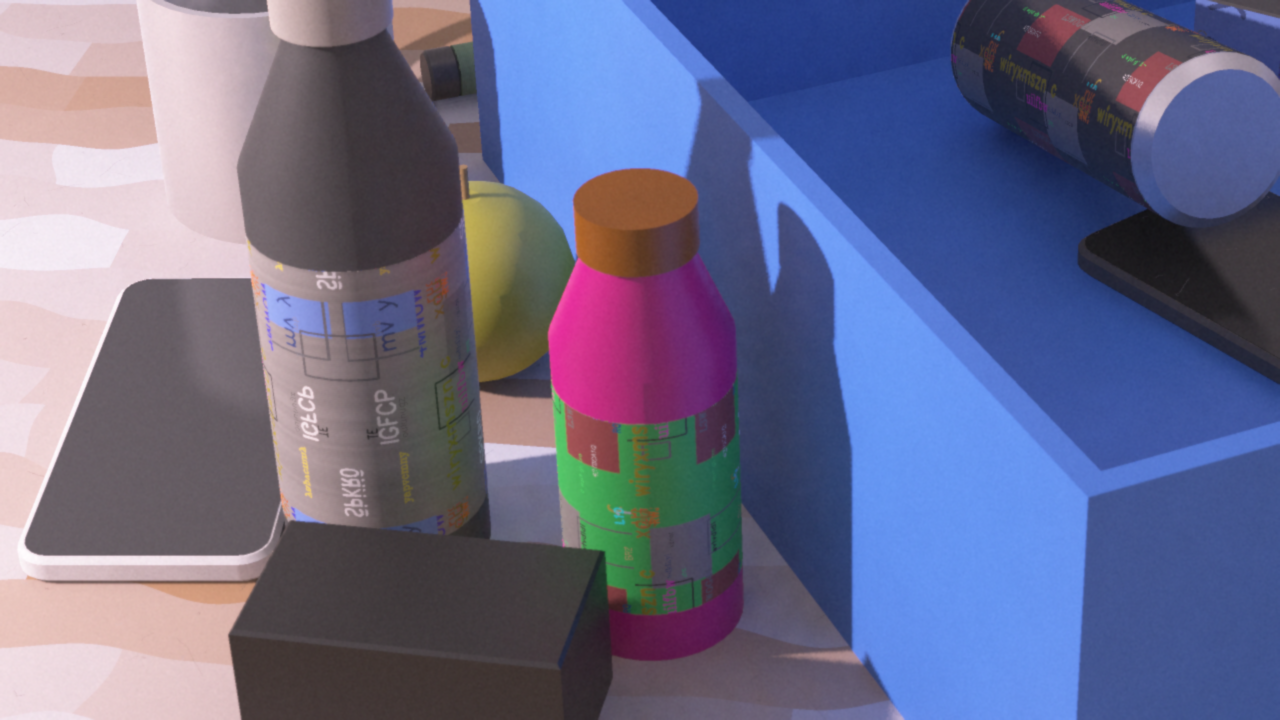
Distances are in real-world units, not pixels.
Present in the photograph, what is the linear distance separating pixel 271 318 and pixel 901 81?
1.094 feet

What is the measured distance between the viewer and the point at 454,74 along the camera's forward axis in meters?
0.98

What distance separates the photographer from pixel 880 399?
0.67 metres

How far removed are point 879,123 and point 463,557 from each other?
1.036 feet

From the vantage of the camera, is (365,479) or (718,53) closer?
(365,479)

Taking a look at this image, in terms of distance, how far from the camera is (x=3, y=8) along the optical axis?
1068 mm

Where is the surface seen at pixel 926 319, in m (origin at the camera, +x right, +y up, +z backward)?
(0.064, 0.009, -0.630)

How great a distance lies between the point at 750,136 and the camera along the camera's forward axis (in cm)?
70.6

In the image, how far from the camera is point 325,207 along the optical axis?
0.69m

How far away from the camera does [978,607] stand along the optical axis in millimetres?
639

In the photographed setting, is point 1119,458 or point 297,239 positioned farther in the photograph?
point 1119,458

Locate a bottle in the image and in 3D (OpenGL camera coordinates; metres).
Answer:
(649, 416), at (0.002, -0.014, -0.683)

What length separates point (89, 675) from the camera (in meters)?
0.73

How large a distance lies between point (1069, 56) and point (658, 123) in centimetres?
16.0

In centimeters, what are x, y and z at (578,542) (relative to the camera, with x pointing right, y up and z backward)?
(-1.5, -4.6, -71.4)

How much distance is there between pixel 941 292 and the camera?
2.829 feet

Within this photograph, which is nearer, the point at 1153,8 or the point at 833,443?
the point at 833,443

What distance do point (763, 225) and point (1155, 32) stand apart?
19.4 cm
